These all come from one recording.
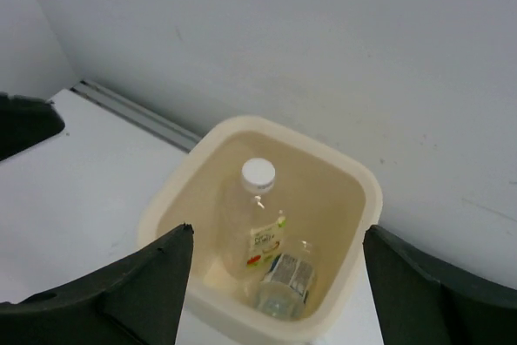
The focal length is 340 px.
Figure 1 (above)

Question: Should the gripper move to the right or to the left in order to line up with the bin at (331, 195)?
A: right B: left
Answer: A: right

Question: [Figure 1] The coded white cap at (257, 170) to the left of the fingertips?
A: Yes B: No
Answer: A: Yes

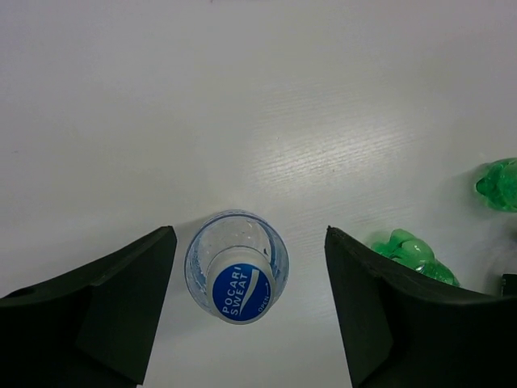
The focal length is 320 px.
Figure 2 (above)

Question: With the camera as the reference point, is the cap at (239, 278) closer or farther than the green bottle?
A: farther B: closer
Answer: B: closer

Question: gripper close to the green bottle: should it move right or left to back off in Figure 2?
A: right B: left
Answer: B: left

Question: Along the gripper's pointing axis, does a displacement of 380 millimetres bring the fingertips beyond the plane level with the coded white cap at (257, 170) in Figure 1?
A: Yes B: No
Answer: A: Yes

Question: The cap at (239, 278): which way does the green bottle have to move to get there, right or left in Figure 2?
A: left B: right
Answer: A: left

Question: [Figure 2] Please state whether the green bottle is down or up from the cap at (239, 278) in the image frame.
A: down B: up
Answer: B: up

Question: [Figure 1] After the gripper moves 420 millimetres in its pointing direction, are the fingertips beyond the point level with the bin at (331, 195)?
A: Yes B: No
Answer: A: Yes

